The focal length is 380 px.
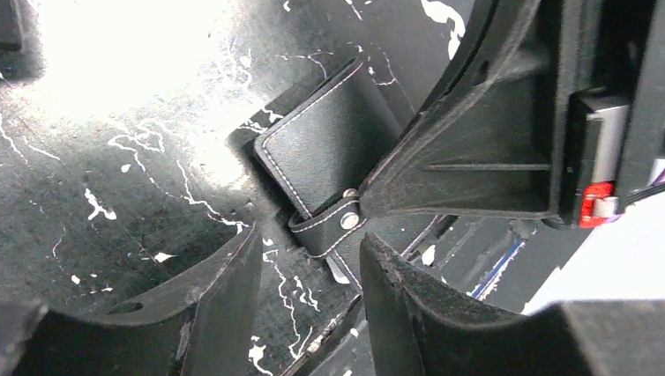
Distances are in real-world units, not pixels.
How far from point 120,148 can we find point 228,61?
2.42 inches

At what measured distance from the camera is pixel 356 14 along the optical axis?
20.7 centimetres

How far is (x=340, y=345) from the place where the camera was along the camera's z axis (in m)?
0.23

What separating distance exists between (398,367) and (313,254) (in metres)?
0.12

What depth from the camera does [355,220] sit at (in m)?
0.19

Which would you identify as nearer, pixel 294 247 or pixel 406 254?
pixel 294 247

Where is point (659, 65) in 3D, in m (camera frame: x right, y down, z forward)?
(0.091, -0.034, 0.110)

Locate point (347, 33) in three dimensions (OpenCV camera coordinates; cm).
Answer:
(0.8, -8.3, 20.4)

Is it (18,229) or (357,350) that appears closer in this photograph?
(18,229)

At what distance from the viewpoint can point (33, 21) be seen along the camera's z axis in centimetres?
13.5

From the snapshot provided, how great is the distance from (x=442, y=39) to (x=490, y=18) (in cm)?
10.8

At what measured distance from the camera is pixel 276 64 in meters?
0.19

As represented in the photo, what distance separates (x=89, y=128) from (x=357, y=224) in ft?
0.41

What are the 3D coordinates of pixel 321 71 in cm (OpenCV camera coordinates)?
(-0.6, -6.1, 19.9)

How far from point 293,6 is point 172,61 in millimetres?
66

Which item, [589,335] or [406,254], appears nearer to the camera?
[589,335]

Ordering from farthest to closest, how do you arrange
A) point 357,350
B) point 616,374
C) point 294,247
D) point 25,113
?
point 357,350
point 294,247
point 25,113
point 616,374

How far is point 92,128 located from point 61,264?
0.187ft

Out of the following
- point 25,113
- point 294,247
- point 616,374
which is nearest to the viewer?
point 616,374

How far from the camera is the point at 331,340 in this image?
0.744ft

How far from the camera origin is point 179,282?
0.09 meters

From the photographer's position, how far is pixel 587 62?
120 mm

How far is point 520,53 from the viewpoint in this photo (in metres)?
0.13
